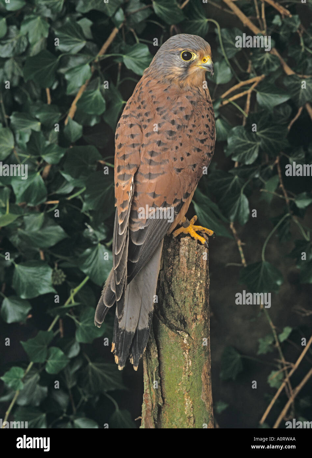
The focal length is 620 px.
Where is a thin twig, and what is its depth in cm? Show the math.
Position in the image: (92, 69)
Endpoints: (64, 123), (122, 22)
Apparent size = √((122 - 64)² + (123 - 22)²) = 116 px
Real size ≈ 12.5 cm
Depth = focal length · real size / apparent size = 620 · 12.5 / 116 = 66.8 cm
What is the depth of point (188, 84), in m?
0.546
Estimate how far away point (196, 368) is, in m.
0.547
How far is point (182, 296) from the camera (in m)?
0.538
